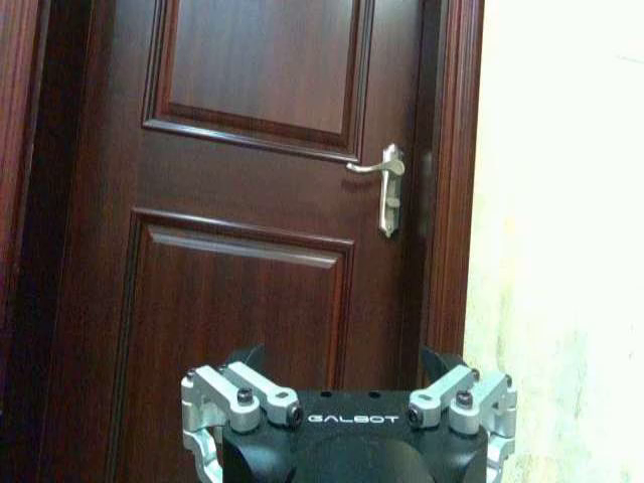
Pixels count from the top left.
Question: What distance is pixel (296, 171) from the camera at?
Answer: About 0.676 m

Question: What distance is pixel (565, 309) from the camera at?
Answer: About 0.614 m

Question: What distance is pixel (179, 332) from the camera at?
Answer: About 0.645 m

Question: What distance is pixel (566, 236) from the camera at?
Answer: About 0.622 m

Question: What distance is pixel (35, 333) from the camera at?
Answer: About 0.567 m

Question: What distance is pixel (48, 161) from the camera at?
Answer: About 0.563 m

